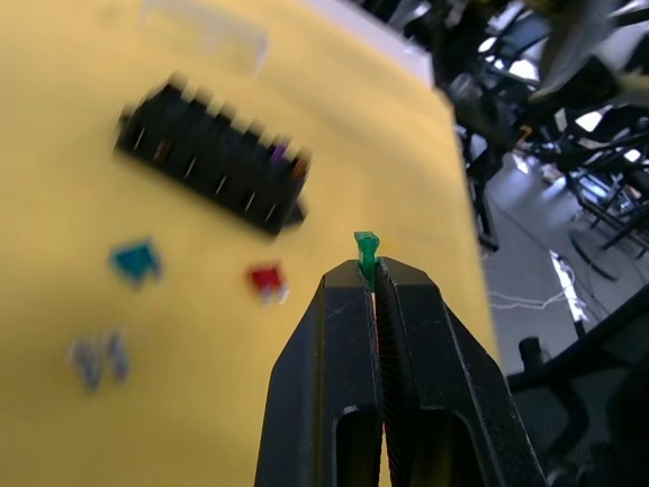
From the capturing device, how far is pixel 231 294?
0.686 ft

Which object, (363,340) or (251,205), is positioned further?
(251,205)

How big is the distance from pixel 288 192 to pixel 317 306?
0.165 metres

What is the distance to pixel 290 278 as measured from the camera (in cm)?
23.4

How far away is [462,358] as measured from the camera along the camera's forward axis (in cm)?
6.6

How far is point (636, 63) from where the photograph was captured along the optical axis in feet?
1.052

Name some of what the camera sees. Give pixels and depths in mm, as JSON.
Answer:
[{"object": "green fuse", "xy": [367, 253], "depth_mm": 100}]

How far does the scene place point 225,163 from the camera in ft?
0.743

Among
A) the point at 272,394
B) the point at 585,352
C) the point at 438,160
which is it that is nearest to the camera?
the point at 272,394

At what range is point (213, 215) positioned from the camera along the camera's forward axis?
236 millimetres

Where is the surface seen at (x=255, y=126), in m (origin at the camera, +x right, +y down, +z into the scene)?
(-0.048, -0.081, 0.308)

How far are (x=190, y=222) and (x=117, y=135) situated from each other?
2.66 inches

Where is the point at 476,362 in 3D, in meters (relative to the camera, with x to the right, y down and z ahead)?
(0.022, 0.018, 0.066)

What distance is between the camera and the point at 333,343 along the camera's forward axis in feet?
0.213

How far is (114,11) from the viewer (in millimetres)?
317

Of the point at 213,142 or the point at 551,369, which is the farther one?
the point at 551,369

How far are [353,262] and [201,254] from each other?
0.447 feet
